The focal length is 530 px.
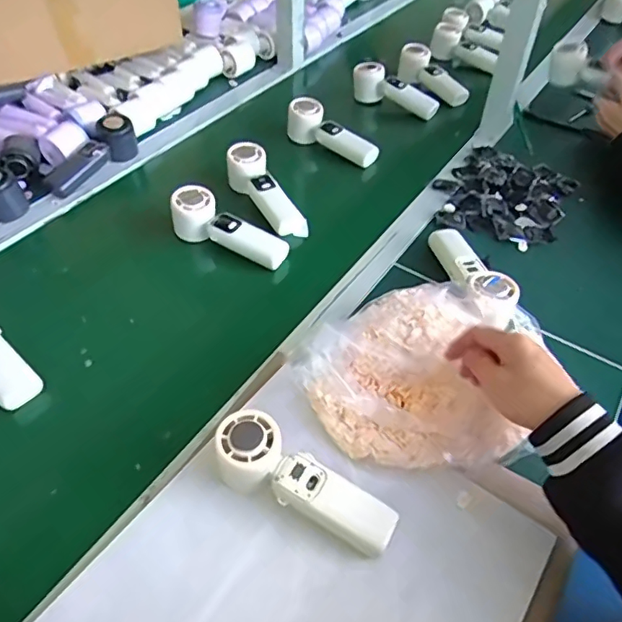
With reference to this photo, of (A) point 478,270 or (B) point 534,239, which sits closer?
(A) point 478,270

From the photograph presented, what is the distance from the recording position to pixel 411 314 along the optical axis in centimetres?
57.6

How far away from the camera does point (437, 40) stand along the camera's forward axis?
1.112 metres

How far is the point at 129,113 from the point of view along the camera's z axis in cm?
86.2

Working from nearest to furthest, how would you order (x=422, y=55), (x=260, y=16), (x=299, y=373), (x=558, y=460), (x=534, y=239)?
(x=558, y=460) < (x=299, y=373) < (x=534, y=239) < (x=422, y=55) < (x=260, y=16)

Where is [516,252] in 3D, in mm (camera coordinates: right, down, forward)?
(276, -78, 710)

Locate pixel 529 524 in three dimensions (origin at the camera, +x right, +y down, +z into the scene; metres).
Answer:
(0.190, 0.186, 0.459)

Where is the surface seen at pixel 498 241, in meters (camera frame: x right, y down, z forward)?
(0.255, -0.095, 0.717)

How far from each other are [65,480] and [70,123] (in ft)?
1.874

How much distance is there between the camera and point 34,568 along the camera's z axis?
437mm

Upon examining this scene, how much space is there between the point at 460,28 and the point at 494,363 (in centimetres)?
93.2

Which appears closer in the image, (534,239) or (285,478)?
(285,478)

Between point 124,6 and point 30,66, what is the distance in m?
0.189

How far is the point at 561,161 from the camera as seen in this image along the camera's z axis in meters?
0.840

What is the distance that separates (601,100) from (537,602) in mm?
812

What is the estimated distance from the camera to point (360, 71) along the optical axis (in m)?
0.969

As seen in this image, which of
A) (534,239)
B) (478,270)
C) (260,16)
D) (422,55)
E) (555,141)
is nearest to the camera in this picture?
(478,270)

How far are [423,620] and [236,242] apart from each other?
0.457 m

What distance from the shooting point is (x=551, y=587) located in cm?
44.2

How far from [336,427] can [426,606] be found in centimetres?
16.4

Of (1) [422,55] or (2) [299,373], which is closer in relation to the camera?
(2) [299,373]

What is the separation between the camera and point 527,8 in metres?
0.791

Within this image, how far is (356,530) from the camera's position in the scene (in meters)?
0.428
